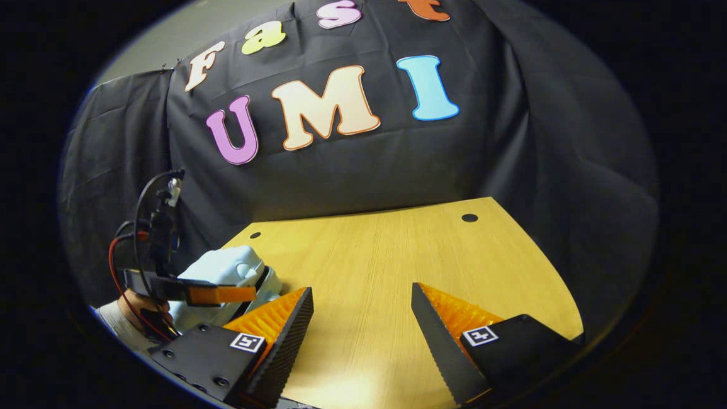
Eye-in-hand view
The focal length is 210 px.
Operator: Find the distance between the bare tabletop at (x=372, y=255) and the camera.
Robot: 55.8 cm
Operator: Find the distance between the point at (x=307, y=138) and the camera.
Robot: 69.2 cm
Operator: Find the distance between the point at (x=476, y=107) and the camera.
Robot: 59.0 cm
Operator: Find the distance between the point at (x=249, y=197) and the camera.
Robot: 79.6 cm
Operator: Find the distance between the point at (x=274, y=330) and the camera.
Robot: 8.5 cm
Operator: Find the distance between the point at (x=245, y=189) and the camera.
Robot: 77.9 cm
